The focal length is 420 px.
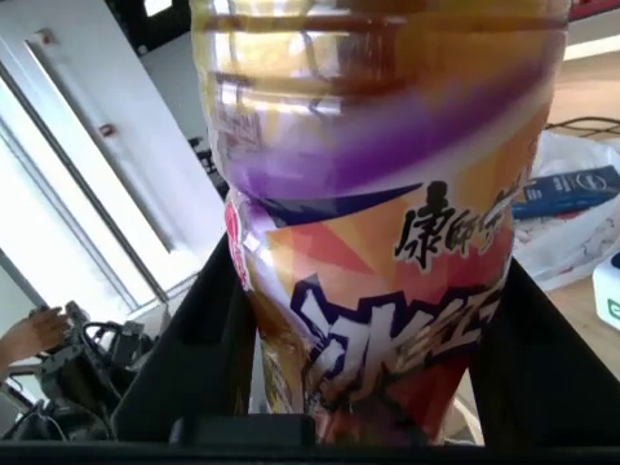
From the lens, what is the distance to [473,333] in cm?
8.7

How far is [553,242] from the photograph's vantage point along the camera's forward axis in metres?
0.440

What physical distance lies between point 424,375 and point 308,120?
58 millimetres

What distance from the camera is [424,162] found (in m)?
0.062

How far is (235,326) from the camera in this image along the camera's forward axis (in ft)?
0.278

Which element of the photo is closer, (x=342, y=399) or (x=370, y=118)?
(x=370, y=118)

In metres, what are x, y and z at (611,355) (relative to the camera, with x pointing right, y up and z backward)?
(0.248, -0.101, -0.341)

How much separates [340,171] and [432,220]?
0.017 m

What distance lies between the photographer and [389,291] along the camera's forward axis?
0.073 meters

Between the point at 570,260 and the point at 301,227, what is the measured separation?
435mm

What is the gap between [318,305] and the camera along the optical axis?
0.077 meters

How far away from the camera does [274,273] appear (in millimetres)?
78

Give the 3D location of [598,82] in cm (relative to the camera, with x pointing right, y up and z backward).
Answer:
(48.4, 25.2, -69.7)

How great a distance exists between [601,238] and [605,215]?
1.29 inches

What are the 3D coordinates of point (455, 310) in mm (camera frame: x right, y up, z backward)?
(27, -15, -80)

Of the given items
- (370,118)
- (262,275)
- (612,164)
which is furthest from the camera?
(612,164)

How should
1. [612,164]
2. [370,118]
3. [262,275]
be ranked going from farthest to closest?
[612,164] > [262,275] > [370,118]

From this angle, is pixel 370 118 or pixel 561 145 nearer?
pixel 370 118

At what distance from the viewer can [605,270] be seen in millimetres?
340

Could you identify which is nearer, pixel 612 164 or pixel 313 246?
pixel 313 246

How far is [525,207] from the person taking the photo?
1.866 feet
